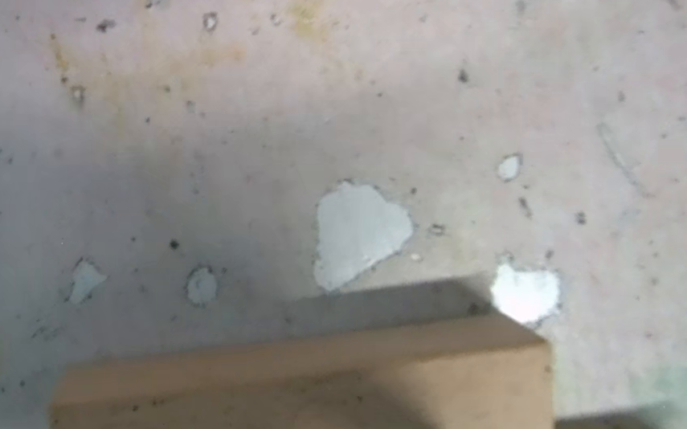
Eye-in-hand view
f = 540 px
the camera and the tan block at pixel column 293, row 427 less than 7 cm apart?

no

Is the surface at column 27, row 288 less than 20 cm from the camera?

yes

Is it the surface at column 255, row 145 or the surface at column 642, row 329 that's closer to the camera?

the surface at column 255, row 145

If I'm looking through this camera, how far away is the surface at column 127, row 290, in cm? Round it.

approximately 10 cm

